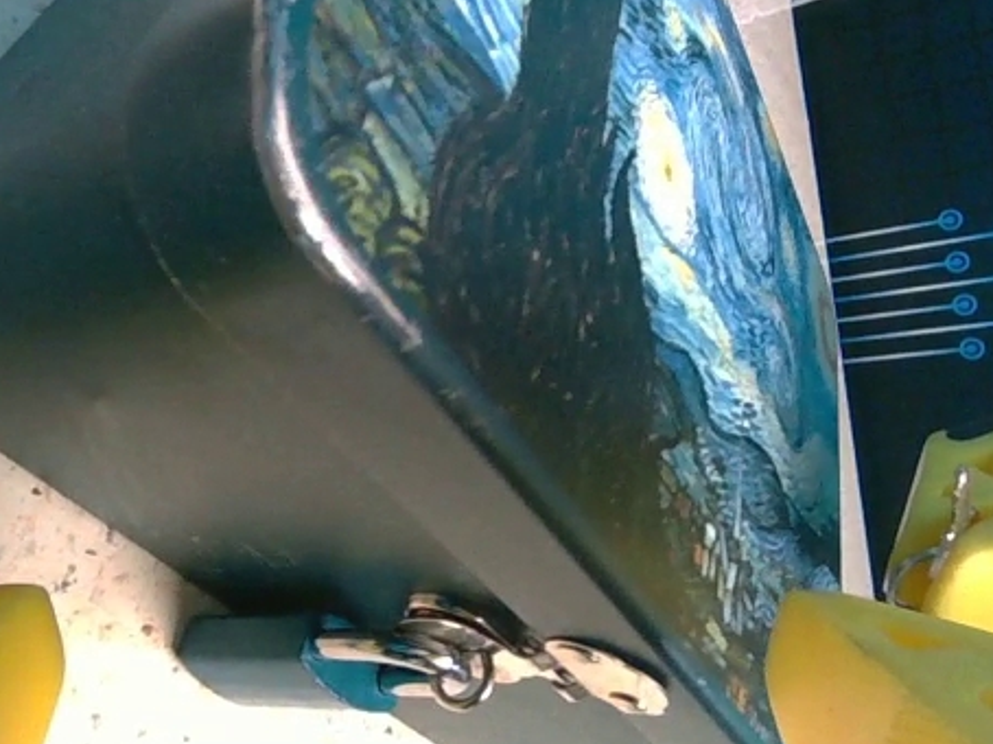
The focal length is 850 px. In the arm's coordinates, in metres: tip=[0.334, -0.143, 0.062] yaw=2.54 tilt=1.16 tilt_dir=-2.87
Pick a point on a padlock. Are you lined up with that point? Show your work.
Padlock: at (274, 657)
Where the gripper would land if it went straight down: (111, 620)
Error right in the picture ≈ 0.014 m
Error up in the picture ≈ -0.004 m
Picture right, in the arm's axes = (cos(yaw), sin(yaw)) = (cos(2.54), sin(2.54)) = (-0.824, 0.566)
Picture up, in the arm's axes = (-sin(yaw), cos(yaw)) = (-0.566, -0.824)
Move = error right × picture right + error up × picture up = 0.014 × (-0.824, 0.566) + (-0.004) × (-0.566, -0.824) = (-0.009, 0.011) m
Target = tip + move = (0.334, -0.143) + (-0.009, 0.011) = (0.325, -0.132) m
Length of the move = √((-0.009)² + 0.011²) = 0.014 m
Lined up (within 0.02 m)? 0.014 < 0.02, so yes
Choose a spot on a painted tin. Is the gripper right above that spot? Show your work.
Painted tin: at (576, 235)
Where the gripper would land if it went straight down: (111, 620)
Error right in the picture ≈ -0.002 m
Error up in the picture ≈ 0.041 m
Picture right, in the arm's axes = (cos(yaw), sin(yaw)) = (cos(2.54), sin(2.54)) = (-0.824, 0.566)
Picture up, in the arm's axes = (-sin(yaw), cos(yaw)) = (-0.566, -0.824)
Move = error right × picture right + error up × picture up = -0.002 × (-0.824, 0.566) + 0.041 × (-0.566, -0.824) = (-0.022, -0.035) m
Target = tip + move = (0.334, -0.143) + (-0.022, -0.035) = (0.312, -0.178) m
Length of the move = √((-0.022)² + (-0.035)²) = 0.041 m
Lined up (within 0.02 m)? 0.041 ≥ 0.02, so no
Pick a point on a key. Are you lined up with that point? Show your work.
Key: at (956, 502)
Where the gripper would land if it went straight down: (111, 620)
Error right in the picture ≈ 0.093 m
Error up in the picture ≈ 0.019 m
Picture right, in the arm's axes = (cos(yaw), sin(yaw)) = (cos(2.54), sin(2.54)) = (-0.824, 0.566)
Picture up, in the arm's axes = (-sin(yaw), cos(yaw)) = (-0.566, -0.824)
Move = error right × picture right + error up × picture up = 0.093 × (-0.824, 0.566) + 0.019 × (-0.566, -0.824) = (-0.087, 0.037) m
Target = tip + move = (0.334, -0.143) + (-0.087, 0.037) = (0.247, -0.106) m
Length of the move = √((-0.087)² + 0.037²) = 0.095 m
Lined up (within 0.02 m)? 0.095 ≥ 0.02, so no
